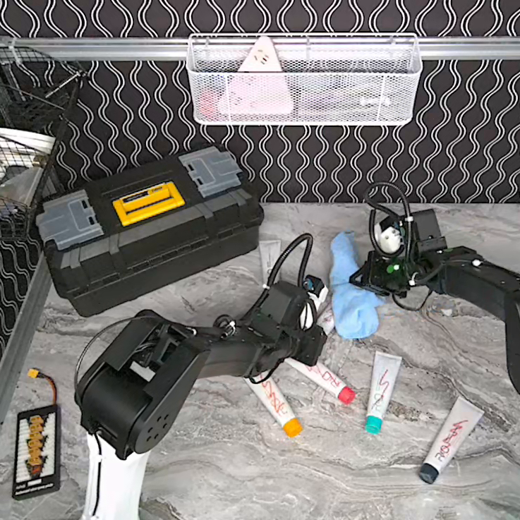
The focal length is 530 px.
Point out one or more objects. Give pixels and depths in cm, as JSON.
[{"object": "black battery pack card", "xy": [38, 473], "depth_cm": 83.9}, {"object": "white tube dark blue cap", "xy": [465, 414], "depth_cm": 91.0}, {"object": "white tube teal cap", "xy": [386, 366], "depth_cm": 96.2}, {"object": "black toolbox yellow latch", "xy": [143, 232], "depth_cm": 96.3}]
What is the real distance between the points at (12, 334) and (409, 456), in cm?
80.6
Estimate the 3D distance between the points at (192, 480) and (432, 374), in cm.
45.8
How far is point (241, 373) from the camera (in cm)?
71.5
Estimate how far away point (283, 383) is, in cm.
95.2
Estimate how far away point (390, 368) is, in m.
0.962
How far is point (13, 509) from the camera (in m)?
0.820
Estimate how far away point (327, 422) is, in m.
0.907
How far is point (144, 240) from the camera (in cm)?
96.3
